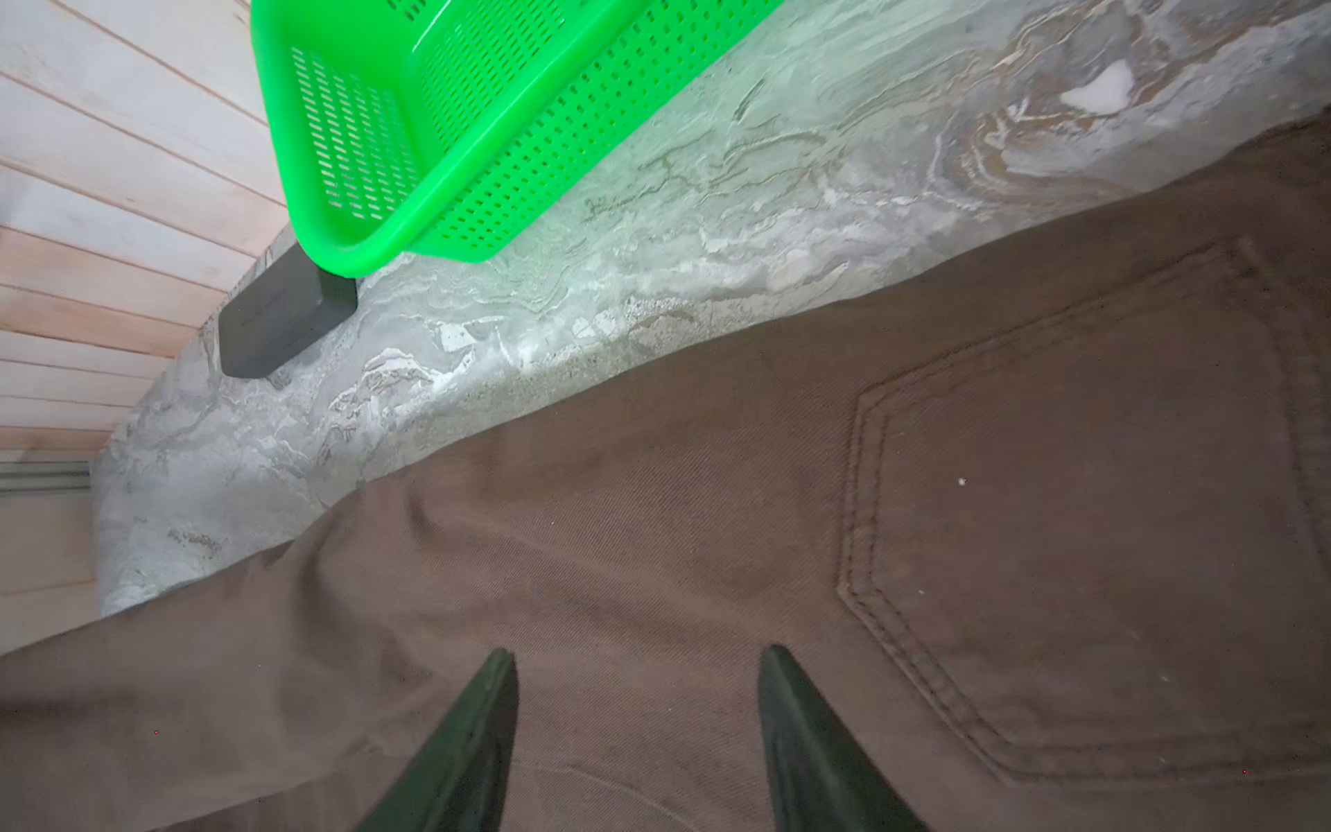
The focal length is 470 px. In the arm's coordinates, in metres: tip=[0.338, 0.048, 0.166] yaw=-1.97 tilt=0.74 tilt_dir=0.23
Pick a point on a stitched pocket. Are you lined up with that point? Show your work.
Stitched pocket: pixel (1088, 495)
Where the gripper would land, going straight down: (777, 549)
Error right in the image ≈ 0.106 m
Error up in the image ≈ 0.029 m
Image right, in the arm's axes = (cos(yaw), sin(yaw)) = (cos(-1.97), sin(-1.97)) = (-0.389, -0.921)
Image up, in the arm's axes = (-sin(yaw), cos(yaw)) = (0.921, -0.389)
Move = error right × image right + error up × image up = 0.106 × (-0.389, -0.921) + 0.029 × (0.921, -0.389) = (-0.015, -0.109) m
Goal = tip + move = (0.338, 0.048) + (-0.015, -0.109) = (0.323, -0.061) m
Distance to move = √((-0.015)² + (-0.109)²) = 0.110 m
Lined up (within 0.02 m)? 0.110 ≥ 0.02, so no
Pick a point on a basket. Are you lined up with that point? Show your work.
Basket: pixel (446, 111)
Where the gripper would land, going straight down: (777, 549)
Error right in the image ≈ -0.228 m
Error up in the image ≈ 0.287 m
Image right, in the arm's axes = (cos(yaw), sin(yaw)) = (cos(-1.97), sin(-1.97)) = (-0.389, -0.921)
Image up, in the arm's axes = (-sin(yaw), cos(yaw)) = (0.921, -0.389)
Move = error right × image right + error up × image up = -0.228 × (-0.389, -0.921) + 0.287 × (0.921, -0.389) = (0.353, 0.098) m
Goal = tip + move = (0.338, 0.048) + (0.353, 0.098) = (0.691, 0.146) m
Distance to move = √(0.353² + 0.098²) = 0.366 m
Lined up (within 0.02 m)? 0.366 ≥ 0.02, so no
